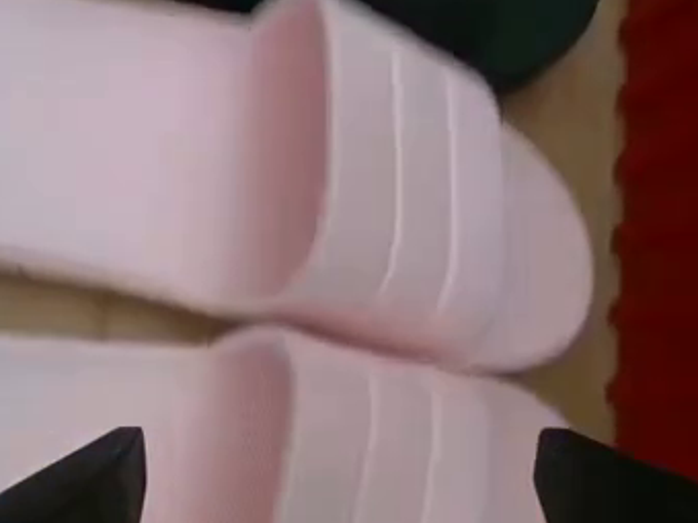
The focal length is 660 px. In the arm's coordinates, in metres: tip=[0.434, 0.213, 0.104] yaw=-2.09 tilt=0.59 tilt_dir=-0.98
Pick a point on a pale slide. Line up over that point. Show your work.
Pale slide: pixel (265, 169)
Spot straight below the gripper: (238, 450)
Offset right in the image ≈ 0.007 m
Offset up in the image ≈ 0.080 m
Image right, in the arm's axes = (cos(yaw), sin(yaw)) = (cos(-2.09), sin(-2.09)) = (-0.496, -0.868)
Image up, in the arm's axes = (-sin(yaw), cos(yaw)) = (0.868, -0.496)
Move = offset right × image right + offset up × image up = 0.007 × (-0.496, -0.868) + 0.080 × (0.868, -0.496) = (0.066, -0.046) m
Target = tip + move = (0.434, 0.213) + (0.066, -0.046) = (0.500, 0.167) m
Distance to move = √(0.066² + (-0.046)²) = 0.080 m
Already lined up (within 0.02 m)? 0.080 ≥ 0.02, so no
